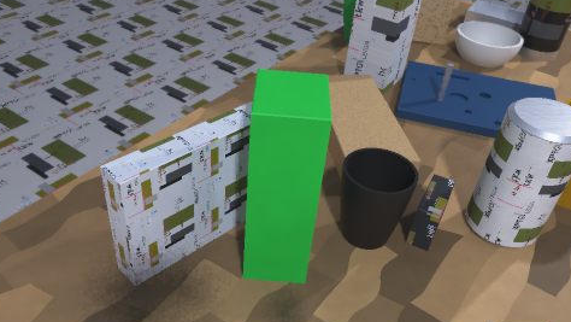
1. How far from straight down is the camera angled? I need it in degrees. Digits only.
53
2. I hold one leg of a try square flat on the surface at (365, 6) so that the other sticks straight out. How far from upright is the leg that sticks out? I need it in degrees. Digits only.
90
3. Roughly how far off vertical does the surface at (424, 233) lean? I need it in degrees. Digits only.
0
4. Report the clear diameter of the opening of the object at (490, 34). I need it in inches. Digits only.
3.4
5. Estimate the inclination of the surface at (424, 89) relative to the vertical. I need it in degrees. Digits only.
90
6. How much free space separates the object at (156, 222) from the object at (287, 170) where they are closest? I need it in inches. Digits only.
0.3
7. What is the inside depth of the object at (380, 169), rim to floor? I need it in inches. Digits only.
2.5
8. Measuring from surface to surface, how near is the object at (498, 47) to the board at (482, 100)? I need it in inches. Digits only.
1.6
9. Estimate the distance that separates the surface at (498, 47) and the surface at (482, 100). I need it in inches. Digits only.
4.7
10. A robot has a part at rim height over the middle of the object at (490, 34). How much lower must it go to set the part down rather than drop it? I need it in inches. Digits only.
1.2
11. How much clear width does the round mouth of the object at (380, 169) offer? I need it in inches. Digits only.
2.2
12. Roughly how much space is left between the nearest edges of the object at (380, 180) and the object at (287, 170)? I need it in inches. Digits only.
1.0
